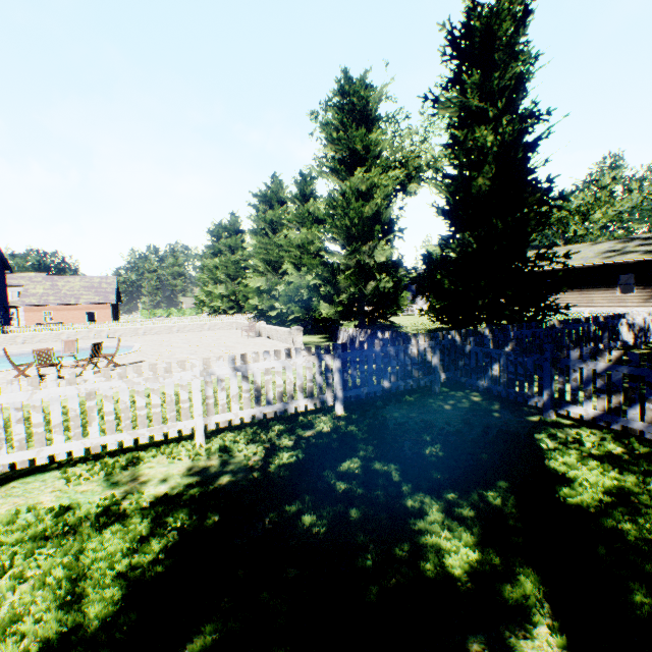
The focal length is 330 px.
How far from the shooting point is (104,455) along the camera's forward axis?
16.6 feet

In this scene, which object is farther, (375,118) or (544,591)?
(375,118)

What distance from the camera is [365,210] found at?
51.2 feet

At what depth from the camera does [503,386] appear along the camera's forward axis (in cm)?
696

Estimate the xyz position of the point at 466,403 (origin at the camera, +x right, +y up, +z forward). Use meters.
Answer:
(3.00, -1.67, 6.98)

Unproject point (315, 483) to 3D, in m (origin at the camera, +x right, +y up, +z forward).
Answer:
(-0.13, -1.97, 4.08)

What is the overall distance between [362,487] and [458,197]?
34.8ft

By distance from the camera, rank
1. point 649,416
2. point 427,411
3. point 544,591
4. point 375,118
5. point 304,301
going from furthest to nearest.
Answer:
point 304,301 > point 375,118 > point 427,411 > point 649,416 > point 544,591

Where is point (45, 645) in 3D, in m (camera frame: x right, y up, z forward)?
(-1.90, -2.16, 2.21)

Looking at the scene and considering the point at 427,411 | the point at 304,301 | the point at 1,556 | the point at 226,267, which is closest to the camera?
the point at 1,556

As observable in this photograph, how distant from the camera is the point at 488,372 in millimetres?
7312

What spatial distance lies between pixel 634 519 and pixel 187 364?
41.9 ft

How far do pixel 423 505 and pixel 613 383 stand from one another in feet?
12.8

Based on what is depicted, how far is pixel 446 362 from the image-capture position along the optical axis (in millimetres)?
7992

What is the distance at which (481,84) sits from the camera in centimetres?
1023

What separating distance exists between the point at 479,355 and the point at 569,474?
3.71 meters

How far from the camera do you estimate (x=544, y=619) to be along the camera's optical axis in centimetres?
230

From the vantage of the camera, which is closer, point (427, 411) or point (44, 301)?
point (427, 411)

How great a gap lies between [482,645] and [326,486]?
213 centimetres

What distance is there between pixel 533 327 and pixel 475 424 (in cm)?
525

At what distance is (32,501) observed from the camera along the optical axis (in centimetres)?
401

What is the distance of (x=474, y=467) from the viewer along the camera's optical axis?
170 inches

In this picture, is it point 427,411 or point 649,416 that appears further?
point 427,411
